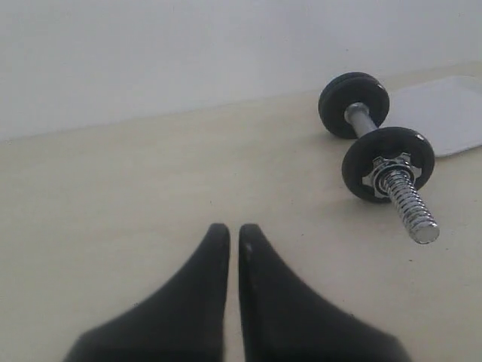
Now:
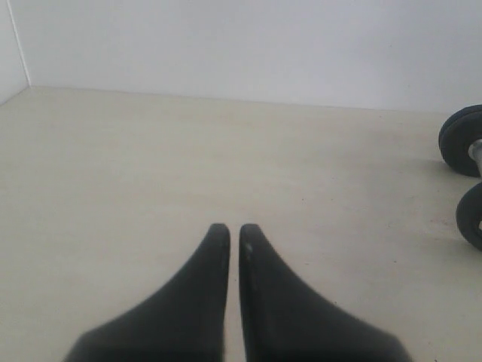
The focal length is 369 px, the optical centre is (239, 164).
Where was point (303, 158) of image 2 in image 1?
[203, 160]
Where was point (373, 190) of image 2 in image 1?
[272, 174]
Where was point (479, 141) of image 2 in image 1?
[350, 106]
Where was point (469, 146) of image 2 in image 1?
[344, 112]
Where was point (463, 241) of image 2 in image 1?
[356, 199]
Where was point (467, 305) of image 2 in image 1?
[368, 256]
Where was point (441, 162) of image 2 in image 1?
[325, 133]
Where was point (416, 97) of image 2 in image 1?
[295, 78]
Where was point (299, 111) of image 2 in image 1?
[192, 116]
